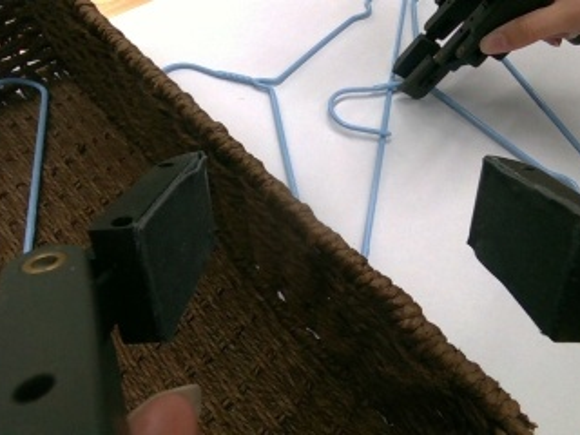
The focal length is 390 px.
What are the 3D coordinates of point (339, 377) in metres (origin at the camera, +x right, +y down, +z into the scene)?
(0.028, 0.088, 0.214)

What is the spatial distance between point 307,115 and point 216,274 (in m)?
0.155

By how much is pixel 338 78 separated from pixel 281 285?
21.8 centimetres

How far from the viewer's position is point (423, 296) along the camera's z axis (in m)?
0.247

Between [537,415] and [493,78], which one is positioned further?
[493,78]

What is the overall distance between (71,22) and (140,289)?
20.2cm

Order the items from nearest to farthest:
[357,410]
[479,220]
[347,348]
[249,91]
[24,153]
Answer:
[479,220]
[347,348]
[357,410]
[24,153]
[249,91]

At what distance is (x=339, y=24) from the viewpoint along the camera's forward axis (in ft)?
1.277

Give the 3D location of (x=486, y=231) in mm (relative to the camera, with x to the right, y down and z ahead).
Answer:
(54, 4, 103)

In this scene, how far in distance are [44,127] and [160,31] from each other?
14.2cm

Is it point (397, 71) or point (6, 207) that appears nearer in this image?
point (6, 207)

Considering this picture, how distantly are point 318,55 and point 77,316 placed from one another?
34.8cm

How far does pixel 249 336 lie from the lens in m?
0.227

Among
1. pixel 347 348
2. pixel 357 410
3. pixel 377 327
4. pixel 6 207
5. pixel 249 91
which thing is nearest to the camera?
pixel 377 327

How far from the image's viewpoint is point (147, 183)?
0.093 m

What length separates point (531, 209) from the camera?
85 millimetres

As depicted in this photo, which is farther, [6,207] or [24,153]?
[24,153]

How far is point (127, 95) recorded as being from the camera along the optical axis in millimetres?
218

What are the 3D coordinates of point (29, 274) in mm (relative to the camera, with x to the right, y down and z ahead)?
(-46, 10, 73)

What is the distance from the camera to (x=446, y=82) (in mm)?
352

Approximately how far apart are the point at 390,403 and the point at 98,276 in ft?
0.492

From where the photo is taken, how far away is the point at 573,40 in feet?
0.943

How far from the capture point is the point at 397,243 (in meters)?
0.266
